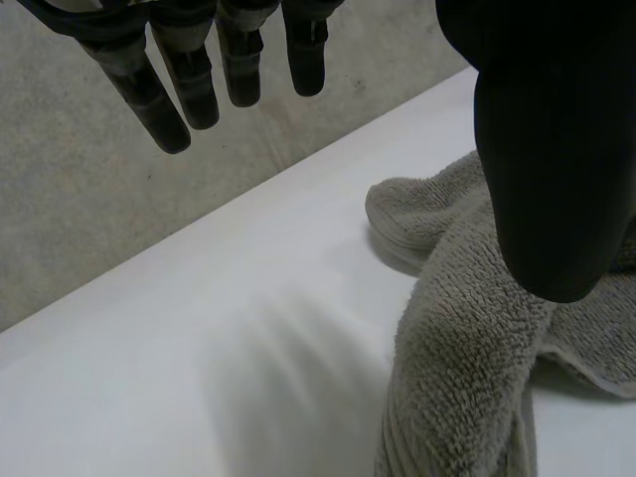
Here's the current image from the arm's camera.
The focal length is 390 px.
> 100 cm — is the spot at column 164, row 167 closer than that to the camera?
yes
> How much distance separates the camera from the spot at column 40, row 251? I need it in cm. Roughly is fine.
59 cm
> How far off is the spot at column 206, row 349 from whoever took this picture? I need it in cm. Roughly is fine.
32 cm
